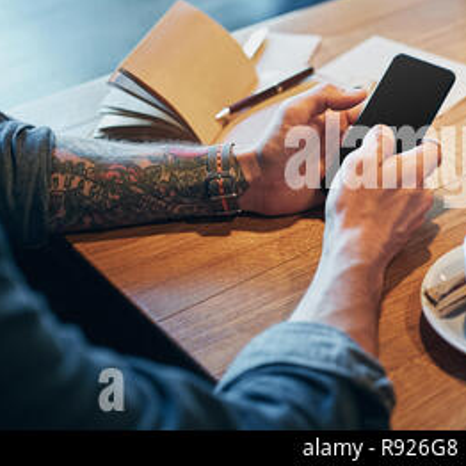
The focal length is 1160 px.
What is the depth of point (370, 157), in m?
0.92
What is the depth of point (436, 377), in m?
0.82
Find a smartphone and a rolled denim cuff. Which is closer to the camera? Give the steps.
Smartphone: at (401, 105), depth ≈ 99.6 cm
Rolled denim cuff: at (313, 356), depth ≈ 78.7 cm
Compare the depths: 78.7 < 99.6
Closer: rolled denim cuff
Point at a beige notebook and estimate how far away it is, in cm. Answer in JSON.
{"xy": [178, 80], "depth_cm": 106.7}
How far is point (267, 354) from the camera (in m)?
0.79
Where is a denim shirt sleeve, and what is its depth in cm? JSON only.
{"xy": [321, 361], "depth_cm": 78.3}
